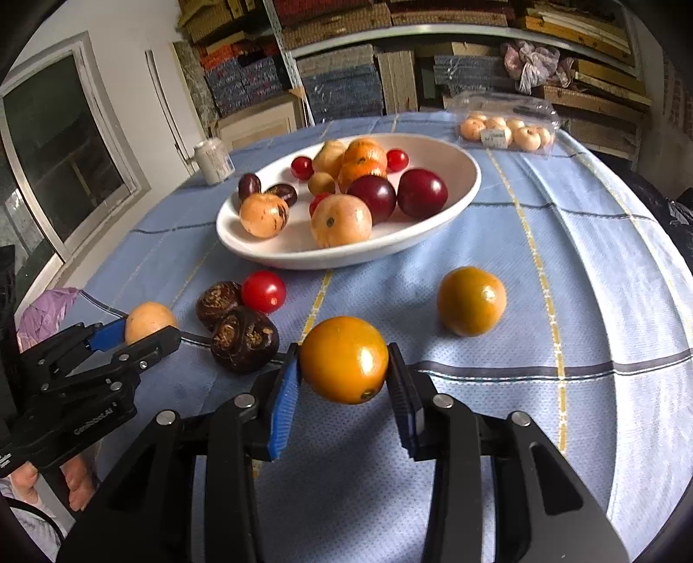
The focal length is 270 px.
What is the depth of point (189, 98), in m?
1.118
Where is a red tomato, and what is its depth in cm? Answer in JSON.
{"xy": [263, 290], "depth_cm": 17.1}
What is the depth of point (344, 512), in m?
0.088
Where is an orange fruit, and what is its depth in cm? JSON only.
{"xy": [342, 356], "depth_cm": 10.1}
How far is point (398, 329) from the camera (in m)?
0.153
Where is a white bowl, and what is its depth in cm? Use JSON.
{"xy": [451, 169], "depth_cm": 23.7}
